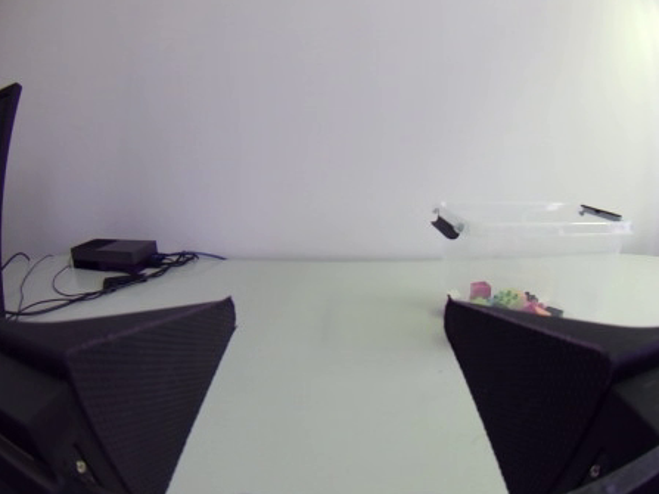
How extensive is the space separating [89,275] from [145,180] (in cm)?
30.0

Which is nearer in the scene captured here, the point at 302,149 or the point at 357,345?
the point at 357,345

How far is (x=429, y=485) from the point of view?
21.5cm

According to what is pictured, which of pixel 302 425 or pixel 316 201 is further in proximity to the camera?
pixel 316 201

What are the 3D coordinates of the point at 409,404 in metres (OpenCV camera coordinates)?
(0.083, 0.169, 0.321)

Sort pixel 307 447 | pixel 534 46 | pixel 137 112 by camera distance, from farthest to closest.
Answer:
pixel 137 112 > pixel 534 46 > pixel 307 447

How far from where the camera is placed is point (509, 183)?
29.13 inches

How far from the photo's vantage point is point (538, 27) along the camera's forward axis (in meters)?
0.61

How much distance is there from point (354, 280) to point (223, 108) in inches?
20.39

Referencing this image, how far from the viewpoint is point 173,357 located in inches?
2.69

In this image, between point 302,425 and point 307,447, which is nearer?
point 307,447

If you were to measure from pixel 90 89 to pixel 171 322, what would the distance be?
1084 mm

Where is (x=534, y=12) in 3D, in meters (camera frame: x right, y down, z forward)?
(0.549, -0.616, 0.602)

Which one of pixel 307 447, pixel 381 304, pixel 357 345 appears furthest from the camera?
pixel 381 304

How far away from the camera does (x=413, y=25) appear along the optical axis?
2.146ft

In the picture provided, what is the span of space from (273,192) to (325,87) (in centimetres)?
27.9

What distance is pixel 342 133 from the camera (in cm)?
74.2

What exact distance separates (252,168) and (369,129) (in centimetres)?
29.4

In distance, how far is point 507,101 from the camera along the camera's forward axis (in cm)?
68.4

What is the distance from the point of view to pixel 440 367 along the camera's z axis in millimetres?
379

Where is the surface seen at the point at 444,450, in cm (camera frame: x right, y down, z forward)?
(10.2, 18.8, 25.2)

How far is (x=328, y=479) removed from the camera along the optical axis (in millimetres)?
231

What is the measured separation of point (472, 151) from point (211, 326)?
78.3cm
